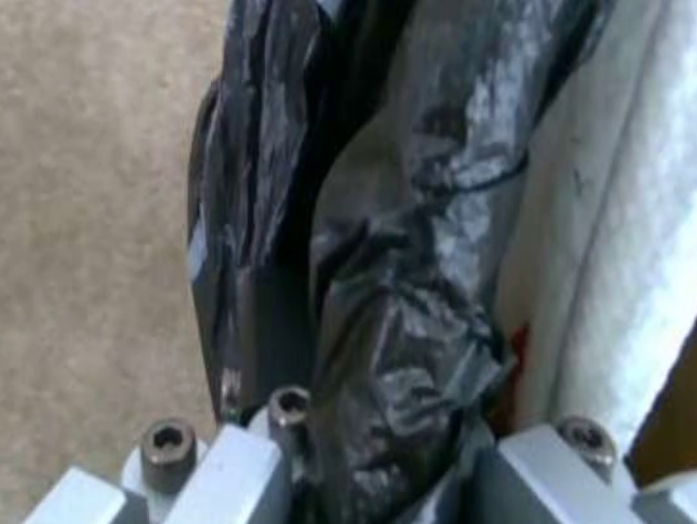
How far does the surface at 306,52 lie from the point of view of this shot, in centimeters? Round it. Roughly 11 cm from the viewpoint.
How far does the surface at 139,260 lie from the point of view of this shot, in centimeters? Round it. Roughly 39 cm from the viewpoint.
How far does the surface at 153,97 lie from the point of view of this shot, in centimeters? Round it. Roughly 42 cm from the viewpoint.
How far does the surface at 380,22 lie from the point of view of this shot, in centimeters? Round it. Roughly 10 cm from the viewpoint.
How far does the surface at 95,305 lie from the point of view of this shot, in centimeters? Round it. Roughly 37 cm from the viewpoint.
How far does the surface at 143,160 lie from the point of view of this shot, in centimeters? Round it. Roughly 41 cm from the viewpoint.
